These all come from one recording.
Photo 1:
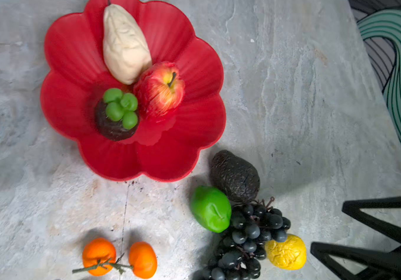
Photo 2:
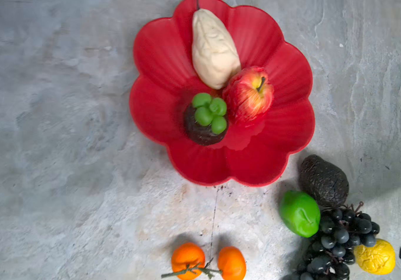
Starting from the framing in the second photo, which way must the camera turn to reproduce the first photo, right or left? right
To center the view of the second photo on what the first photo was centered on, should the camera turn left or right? right
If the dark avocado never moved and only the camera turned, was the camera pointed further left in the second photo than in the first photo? yes
